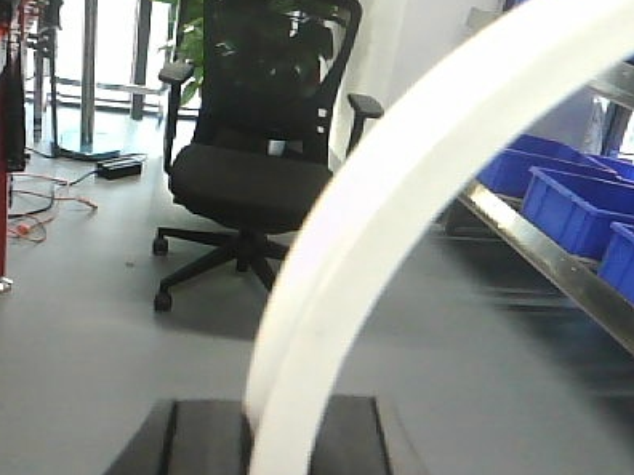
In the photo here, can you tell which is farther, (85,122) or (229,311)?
(85,122)

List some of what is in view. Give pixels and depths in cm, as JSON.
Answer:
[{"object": "PVC pipe", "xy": [308, 279], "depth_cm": 8.6}]

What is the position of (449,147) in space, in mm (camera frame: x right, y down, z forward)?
(13, -9, 82)

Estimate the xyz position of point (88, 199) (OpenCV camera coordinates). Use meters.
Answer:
(-0.814, -0.137, 2.763)

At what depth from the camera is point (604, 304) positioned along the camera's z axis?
200.4 cm

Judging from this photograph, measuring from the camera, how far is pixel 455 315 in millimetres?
2495

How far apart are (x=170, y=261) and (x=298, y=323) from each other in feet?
7.921

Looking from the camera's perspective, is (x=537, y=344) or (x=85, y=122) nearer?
(x=537, y=344)

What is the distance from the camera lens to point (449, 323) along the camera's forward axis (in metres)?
2.442

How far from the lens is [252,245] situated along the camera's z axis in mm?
2334

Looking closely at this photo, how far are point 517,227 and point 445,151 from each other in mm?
2395

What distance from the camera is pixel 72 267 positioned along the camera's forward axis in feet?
7.576

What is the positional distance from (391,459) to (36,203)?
2743mm

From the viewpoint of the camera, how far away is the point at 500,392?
2149mm

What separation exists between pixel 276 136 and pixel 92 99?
1.006 m

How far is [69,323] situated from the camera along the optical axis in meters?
2.052

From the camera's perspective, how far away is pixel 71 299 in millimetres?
2152

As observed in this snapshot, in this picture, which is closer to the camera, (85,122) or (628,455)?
(628,455)
